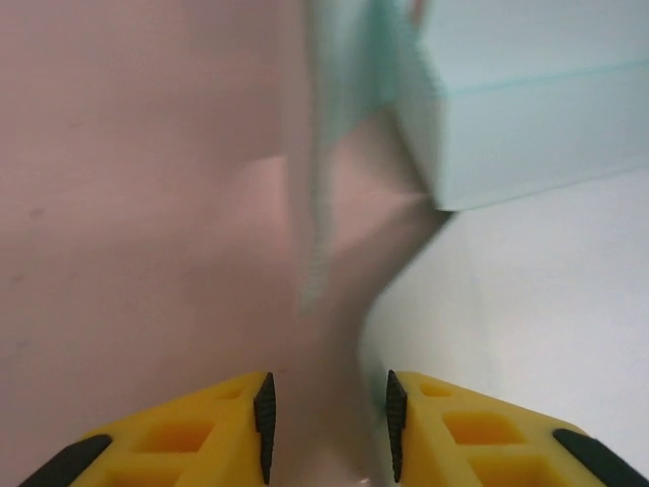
<question>What depth does the camera see the spot at <183, 129> at?</question>
<answer>10.7 centimeters</answer>
<question>From the camera, how far is the spot at <168, 139>?</question>
<answer>10.6 centimeters</answer>
<question>I'd like the distance from the camera to the spot at <537, 262>.</question>
<answer>12.4 centimeters</answer>
<question>does the camera sit more than 24 centimeters from the spot at <141, 143>
Reply YES or NO.</question>
<answer>NO</answer>
<question>Distance of the spot at <182, 159> from the lens?</question>
<answer>10.6 centimeters</answer>
